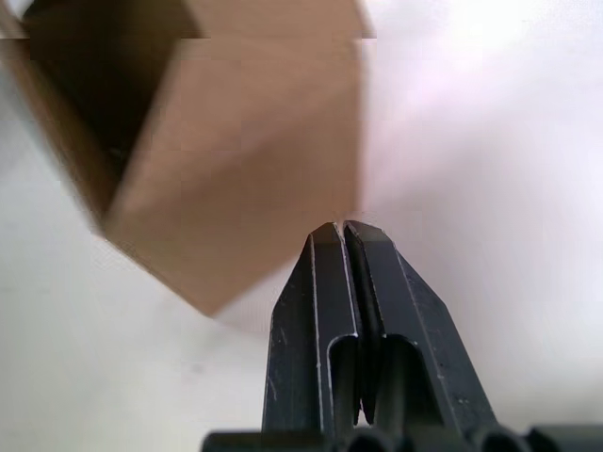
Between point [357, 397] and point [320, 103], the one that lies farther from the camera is point [320, 103].
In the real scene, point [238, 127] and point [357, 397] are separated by 5.7cm, point to point.
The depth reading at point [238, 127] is 7.7cm.
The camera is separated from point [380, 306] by 6.3cm.
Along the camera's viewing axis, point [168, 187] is 7.7cm out.
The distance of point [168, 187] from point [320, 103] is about 3.9cm.
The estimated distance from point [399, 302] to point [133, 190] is 5.5cm.
